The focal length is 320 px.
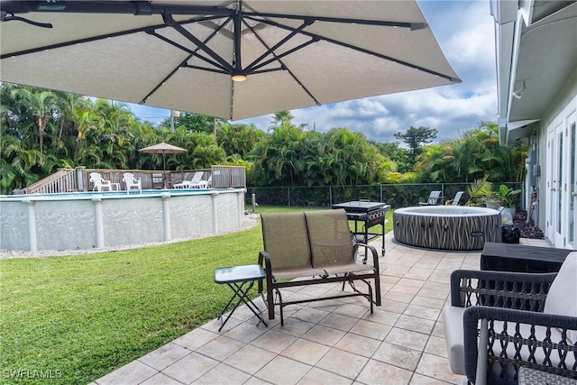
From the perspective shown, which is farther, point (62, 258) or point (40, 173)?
point (40, 173)

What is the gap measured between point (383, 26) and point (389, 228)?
21.0 feet

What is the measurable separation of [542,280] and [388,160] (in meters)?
13.6

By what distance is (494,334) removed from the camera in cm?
162

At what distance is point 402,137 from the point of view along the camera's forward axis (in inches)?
1677

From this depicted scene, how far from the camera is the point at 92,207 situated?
6.76m

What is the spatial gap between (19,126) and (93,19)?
53.4 ft

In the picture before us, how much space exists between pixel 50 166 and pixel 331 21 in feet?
54.1

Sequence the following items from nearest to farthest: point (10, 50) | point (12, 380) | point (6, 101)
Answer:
1. point (12, 380)
2. point (10, 50)
3. point (6, 101)

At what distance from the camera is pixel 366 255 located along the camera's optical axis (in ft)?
17.3

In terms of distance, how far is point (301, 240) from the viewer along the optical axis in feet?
12.0

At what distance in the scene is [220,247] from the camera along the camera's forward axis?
665 centimetres

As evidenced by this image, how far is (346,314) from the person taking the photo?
334 cm

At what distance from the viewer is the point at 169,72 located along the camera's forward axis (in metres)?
4.10

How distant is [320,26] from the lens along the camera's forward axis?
337 cm

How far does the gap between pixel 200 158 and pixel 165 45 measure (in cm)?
1569

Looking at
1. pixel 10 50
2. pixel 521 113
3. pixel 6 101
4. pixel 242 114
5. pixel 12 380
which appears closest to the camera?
pixel 12 380

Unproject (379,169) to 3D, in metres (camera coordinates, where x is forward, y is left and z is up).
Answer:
(14.31, -4.04, 1.05)

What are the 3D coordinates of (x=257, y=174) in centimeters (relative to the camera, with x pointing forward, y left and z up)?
(1652, 160, 93)

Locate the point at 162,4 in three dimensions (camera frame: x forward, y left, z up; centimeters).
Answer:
(260, 102, 153)

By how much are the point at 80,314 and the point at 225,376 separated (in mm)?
2135

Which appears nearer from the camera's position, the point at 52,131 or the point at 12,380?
the point at 12,380

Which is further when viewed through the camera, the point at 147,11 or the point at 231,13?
the point at 231,13
